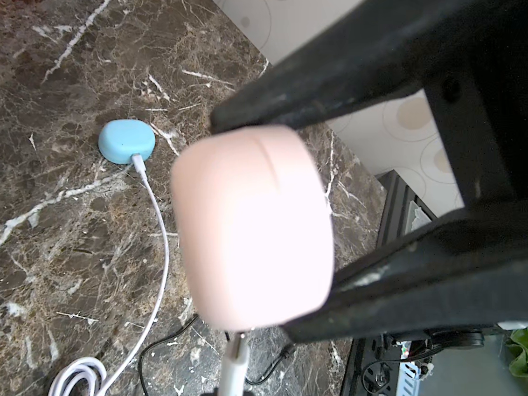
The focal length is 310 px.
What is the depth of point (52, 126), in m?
0.32
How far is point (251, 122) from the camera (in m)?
0.07
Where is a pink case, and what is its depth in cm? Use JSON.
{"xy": [252, 211], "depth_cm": 5.5}
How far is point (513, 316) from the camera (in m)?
0.06
